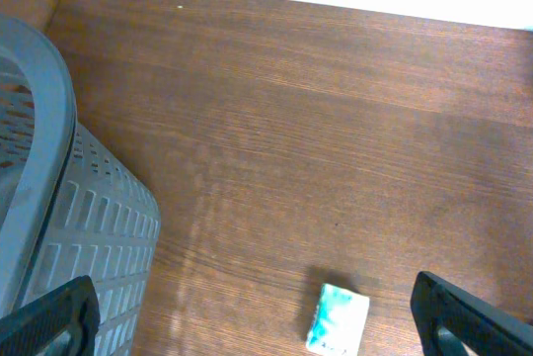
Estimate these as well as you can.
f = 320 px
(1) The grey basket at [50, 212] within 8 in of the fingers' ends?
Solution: Yes
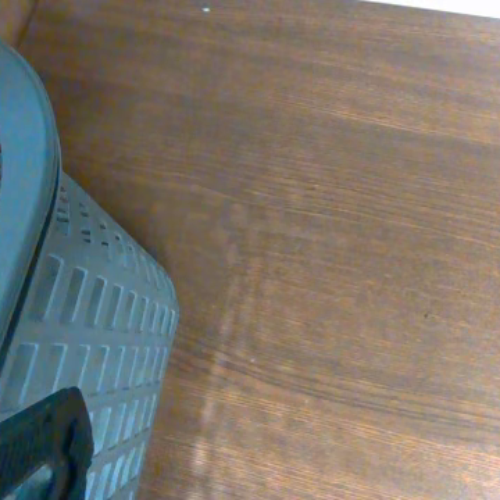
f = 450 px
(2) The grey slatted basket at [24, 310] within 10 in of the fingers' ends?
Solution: Yes
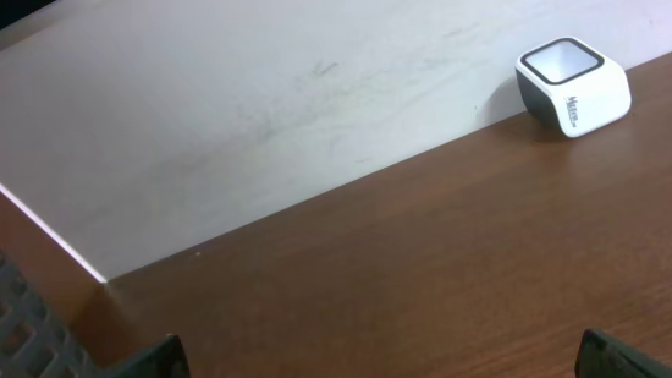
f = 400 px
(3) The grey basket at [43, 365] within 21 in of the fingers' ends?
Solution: Yes
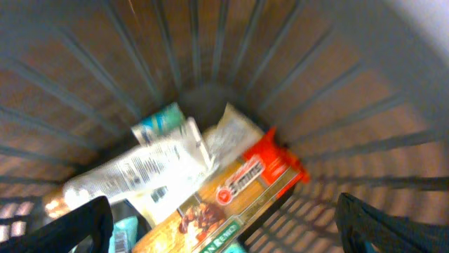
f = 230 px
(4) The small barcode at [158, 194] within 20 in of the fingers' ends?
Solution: Yes
